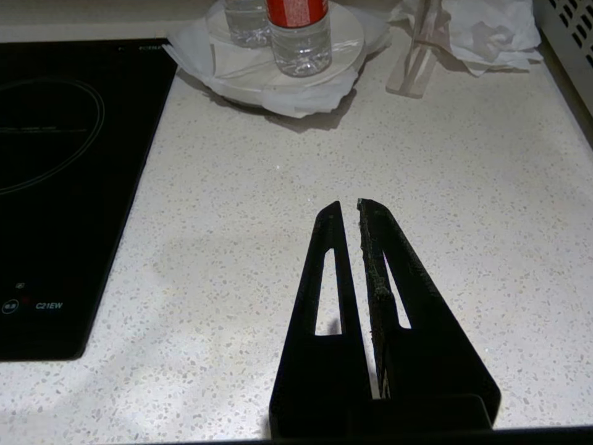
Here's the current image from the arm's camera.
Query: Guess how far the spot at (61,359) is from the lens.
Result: 31.5 centimeters
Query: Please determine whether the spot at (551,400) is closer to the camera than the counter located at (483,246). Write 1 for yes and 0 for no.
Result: 1
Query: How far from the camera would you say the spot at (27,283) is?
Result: 35.4 centimeters
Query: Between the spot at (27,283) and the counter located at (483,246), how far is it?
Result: 39.6 centimeters
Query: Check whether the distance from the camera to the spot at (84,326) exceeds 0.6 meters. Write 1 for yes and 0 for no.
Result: 0
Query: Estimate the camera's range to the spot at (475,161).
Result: 39.7 centimeters
